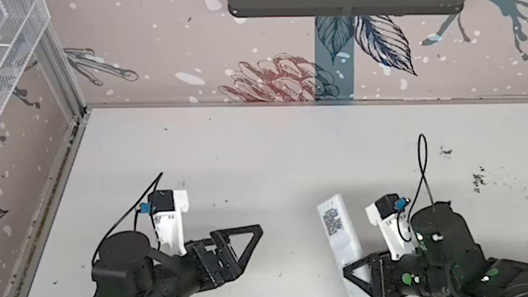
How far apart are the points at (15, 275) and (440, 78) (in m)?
0.957
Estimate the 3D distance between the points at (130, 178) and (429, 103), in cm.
68.5
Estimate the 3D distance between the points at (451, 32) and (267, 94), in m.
0.433
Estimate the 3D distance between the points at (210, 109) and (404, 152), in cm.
45.6
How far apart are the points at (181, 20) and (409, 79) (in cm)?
51.3
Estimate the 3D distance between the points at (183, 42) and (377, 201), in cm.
60.9
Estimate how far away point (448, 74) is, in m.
1.244
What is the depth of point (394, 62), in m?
1.229
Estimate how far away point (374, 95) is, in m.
1.279
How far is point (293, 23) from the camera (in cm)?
115.1
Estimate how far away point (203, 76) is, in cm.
125.4
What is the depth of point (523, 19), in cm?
114.1
